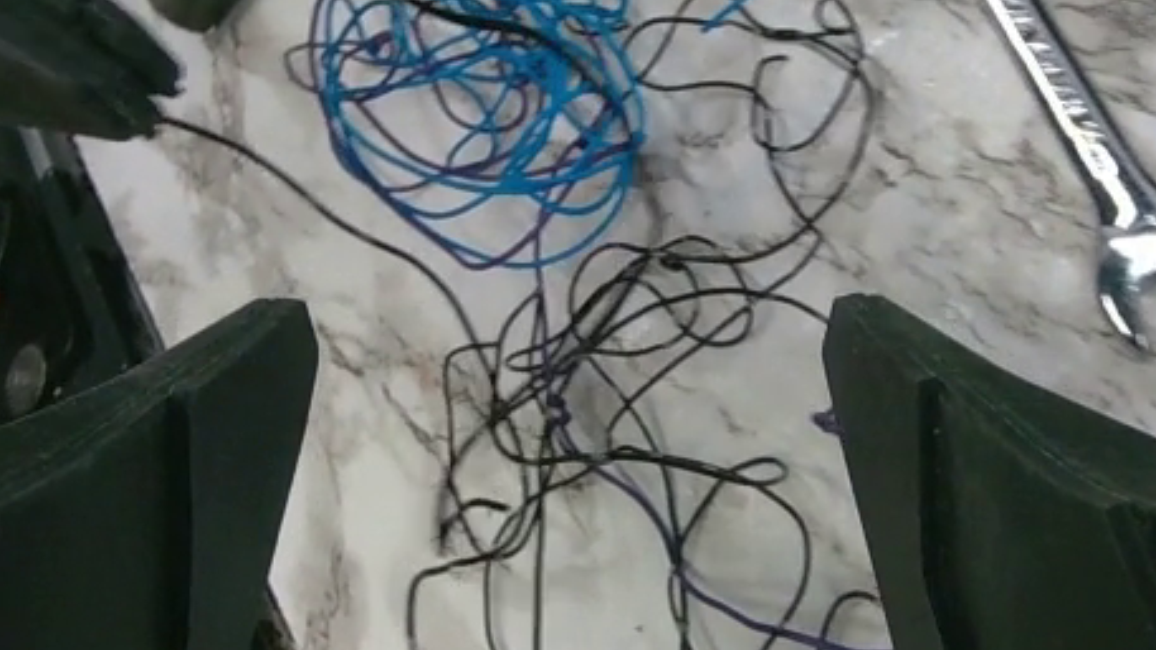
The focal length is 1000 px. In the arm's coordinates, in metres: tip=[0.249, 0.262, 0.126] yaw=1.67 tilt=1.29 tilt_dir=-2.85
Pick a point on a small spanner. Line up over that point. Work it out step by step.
Small spanner: pixel (1154, 239)
Where the gripper would land: (831, 406)
Error right in the picture ≈ 0.075 m
Error up in the picture ≈ 0.027 m
Picture right, in the arm's axes = (cos(yaw), sin(yaw)) = (cos(1.67), sin(1.67)) = (-0.099, 0.995)
Picture up, in the arm's axes = (-sin(yaw), cos(yaw)) = (-0.995, -0.099)
Move = error right · picture right + error up · picture up = 0.075 · (-0.099, 0.995) + 0.027 · (-0.995, -0.099) = (-0.034, 0.072) m
Goal = tip + move = (0.249, 0.262) + (-0.034, 0.072) = (0.215, 0.334) m
Distance to move = √((-0.034)² + 0.072²) = 0.080 m
Lined up to begin with (within 0.02 m)? 0.080 ≥ 0.02, so no
